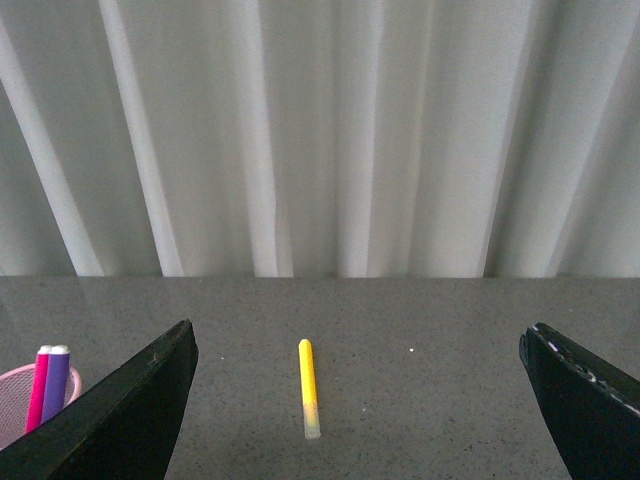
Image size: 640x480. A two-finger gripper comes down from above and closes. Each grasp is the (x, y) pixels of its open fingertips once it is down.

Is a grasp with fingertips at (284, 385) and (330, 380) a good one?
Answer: Yes

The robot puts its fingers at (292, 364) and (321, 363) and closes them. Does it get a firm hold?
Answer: Yes

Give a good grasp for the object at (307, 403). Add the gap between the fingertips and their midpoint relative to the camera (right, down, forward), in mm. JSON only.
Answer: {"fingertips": [[292, 383], [323, 381]], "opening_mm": 36, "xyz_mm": [-15, 157, 453]}

